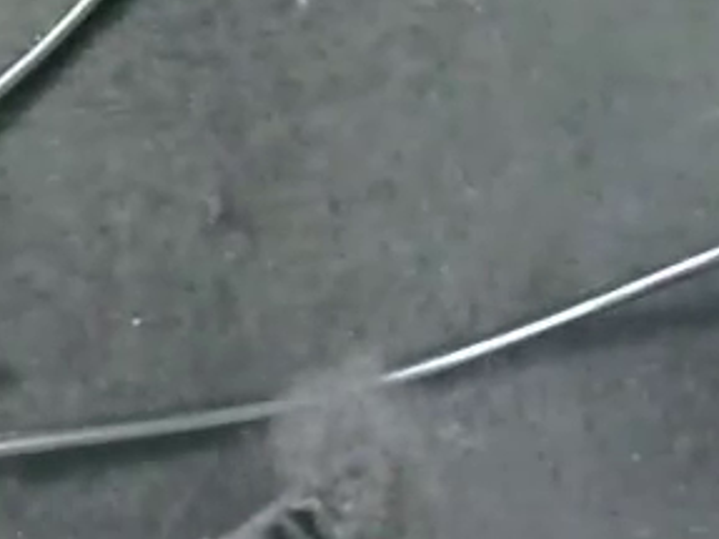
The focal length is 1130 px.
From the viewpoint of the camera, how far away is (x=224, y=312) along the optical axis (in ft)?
0.62

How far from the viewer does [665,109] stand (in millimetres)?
175

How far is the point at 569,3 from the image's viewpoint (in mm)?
182

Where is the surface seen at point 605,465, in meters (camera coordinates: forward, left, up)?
(0.167, -0.037, -0.029)

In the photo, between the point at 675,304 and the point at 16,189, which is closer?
the point at 675,304

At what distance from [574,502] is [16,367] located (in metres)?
0.09

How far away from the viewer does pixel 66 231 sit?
0.647 ft

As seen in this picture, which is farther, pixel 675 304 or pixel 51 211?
pixel 51 211

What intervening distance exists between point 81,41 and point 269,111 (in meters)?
0.04

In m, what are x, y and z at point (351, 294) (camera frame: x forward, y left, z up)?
(0.183, 0.001, -0.004)

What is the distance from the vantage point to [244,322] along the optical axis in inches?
7.34

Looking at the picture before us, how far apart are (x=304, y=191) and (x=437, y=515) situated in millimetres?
56

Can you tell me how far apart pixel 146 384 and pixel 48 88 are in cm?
5.4

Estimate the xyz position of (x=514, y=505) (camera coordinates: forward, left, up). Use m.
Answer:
(0.170, -0.023, -0.036)

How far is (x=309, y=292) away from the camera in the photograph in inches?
7.27

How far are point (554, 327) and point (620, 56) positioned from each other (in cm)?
4.5

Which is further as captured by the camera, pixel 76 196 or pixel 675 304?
pixel 76 196

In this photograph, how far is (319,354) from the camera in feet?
0.60

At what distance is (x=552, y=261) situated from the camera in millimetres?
175

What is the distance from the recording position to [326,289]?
0.604 ft
